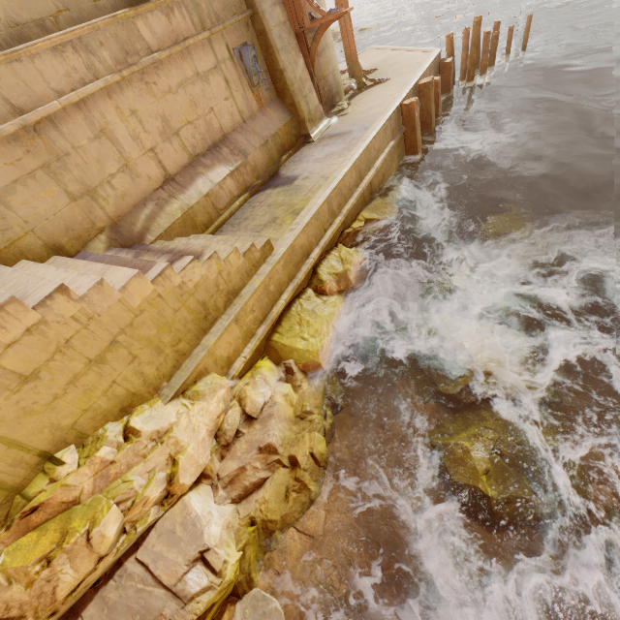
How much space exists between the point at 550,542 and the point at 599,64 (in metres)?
16.9

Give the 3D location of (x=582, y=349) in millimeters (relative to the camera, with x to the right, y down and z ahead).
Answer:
(4306, 619, 4895)

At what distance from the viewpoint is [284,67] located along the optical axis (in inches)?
323

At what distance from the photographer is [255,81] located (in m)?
7.95

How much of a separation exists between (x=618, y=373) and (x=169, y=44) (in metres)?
9.69

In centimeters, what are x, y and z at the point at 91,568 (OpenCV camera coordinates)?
(-225, 266, 319)

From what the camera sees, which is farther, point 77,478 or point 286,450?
point 286,450

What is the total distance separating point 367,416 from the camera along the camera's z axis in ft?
16.6

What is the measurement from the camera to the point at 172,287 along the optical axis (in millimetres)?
4199

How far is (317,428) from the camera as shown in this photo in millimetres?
4797

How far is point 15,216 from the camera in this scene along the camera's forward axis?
4.72 metres

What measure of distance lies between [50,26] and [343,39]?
10.1 meters

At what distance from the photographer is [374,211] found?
8.07 m

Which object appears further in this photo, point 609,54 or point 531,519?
point 609,54

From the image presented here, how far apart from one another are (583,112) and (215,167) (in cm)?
1179

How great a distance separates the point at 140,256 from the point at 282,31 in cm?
731

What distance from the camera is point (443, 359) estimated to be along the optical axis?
17.1ft

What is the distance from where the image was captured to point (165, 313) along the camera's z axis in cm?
417

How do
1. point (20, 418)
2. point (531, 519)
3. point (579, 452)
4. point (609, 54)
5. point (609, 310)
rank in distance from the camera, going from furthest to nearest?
point (609, 54)
point (609, 310)
point (579, 452)
point (531, 519)
point (20, 418)

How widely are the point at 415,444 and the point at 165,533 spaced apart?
341 centimetres

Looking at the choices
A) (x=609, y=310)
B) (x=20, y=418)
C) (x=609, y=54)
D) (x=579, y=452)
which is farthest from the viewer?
(x=609, y=54)

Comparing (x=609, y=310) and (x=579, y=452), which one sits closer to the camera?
(x=579, y=452)

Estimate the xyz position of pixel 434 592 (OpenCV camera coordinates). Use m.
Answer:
(1.38, 3.12, 3.43)
